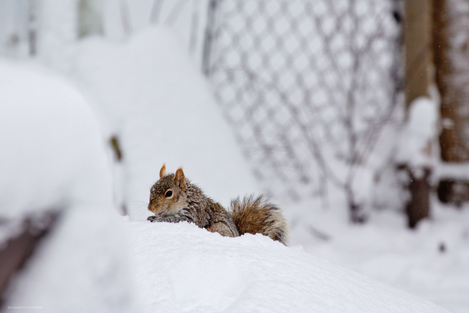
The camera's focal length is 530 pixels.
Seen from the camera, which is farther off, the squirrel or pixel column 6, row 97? squirrel
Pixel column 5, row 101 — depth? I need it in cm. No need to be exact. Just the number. 44
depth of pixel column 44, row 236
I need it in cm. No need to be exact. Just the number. 44
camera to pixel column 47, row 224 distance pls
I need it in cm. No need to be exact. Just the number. 44
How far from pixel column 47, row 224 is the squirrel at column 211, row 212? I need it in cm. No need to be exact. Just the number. 49
